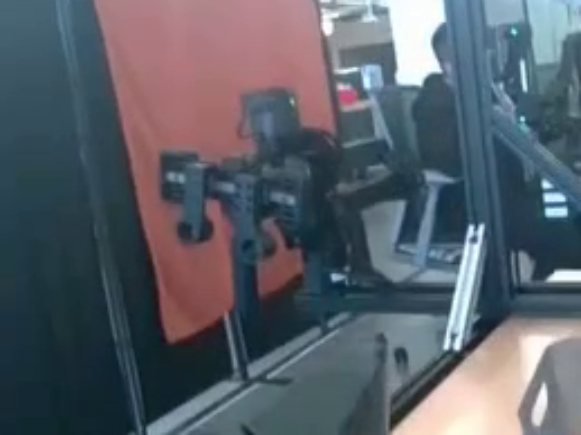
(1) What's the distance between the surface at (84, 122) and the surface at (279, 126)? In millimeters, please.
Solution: ~1583 millimeters.
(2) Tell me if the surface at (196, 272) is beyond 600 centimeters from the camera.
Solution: No.
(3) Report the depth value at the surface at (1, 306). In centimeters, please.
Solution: ~210.2 centimeters.
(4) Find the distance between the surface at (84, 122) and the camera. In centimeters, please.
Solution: ~227.8 centimeters.
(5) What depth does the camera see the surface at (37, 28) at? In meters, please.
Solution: ~2.229 meters.
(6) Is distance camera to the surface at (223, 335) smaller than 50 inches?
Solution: No.
